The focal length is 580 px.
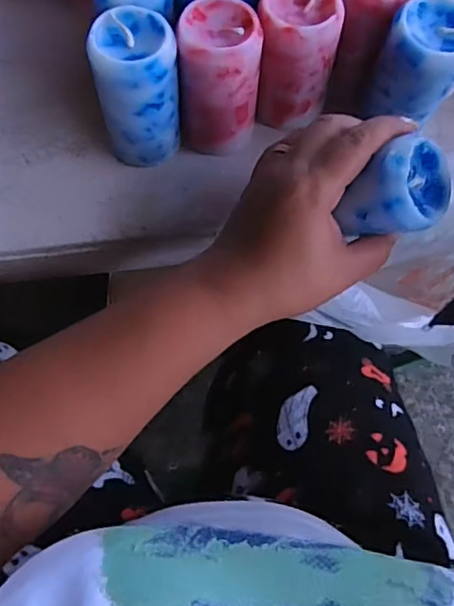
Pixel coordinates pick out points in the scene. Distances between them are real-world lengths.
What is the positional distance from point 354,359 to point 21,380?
0.301 m

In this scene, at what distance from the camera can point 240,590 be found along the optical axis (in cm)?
23.6

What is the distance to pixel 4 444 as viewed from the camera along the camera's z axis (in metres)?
0.286

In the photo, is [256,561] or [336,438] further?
[336,438]

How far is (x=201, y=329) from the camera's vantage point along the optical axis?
299 millimetres

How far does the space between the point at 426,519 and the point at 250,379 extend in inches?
7.16

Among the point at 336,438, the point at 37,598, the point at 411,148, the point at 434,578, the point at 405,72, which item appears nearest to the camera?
the point at 37,598

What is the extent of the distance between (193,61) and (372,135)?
0.114 m

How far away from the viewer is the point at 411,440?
48.7cm

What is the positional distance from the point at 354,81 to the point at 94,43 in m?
0.184

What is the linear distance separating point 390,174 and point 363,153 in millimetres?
18

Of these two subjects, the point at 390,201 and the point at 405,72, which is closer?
the point at 390,201

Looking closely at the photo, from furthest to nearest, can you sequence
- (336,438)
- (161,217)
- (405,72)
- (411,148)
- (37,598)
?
(336,438) > (161,217) > (405,72) > (411,148) > (37,598)

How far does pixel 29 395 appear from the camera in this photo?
295 millimetres

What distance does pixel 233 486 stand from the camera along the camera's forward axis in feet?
1.573

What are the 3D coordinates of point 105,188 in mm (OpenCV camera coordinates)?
(-83, -78, 387)

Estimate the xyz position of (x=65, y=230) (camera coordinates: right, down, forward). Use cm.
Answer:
(-10.7, -4.8, 37.9)

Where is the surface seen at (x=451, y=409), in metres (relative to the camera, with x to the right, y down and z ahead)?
(0.425, 0.198, 1.107)

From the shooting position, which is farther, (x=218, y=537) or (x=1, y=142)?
(x=1, y=142)

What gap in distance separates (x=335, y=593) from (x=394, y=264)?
1.272 feet

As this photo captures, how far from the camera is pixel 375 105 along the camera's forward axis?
0.369 meters

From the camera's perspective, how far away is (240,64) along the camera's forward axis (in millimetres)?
320

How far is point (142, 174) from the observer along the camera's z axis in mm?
390
